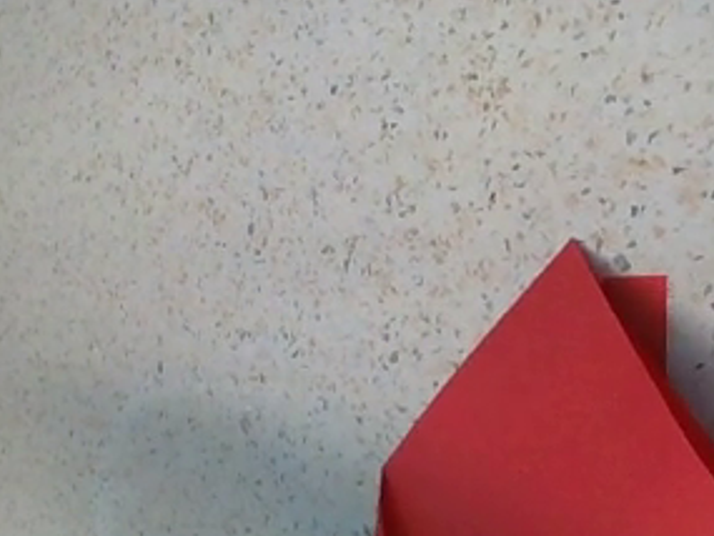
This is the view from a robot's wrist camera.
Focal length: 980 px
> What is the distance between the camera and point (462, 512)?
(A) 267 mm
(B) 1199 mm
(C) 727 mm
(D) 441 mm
A
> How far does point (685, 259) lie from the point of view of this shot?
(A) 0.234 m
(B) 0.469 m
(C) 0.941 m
A
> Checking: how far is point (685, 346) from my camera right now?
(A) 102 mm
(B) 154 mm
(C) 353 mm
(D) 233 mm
D
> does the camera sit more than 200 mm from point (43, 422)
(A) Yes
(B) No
A
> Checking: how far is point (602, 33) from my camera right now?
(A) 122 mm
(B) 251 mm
B
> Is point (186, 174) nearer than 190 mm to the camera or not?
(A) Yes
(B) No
B
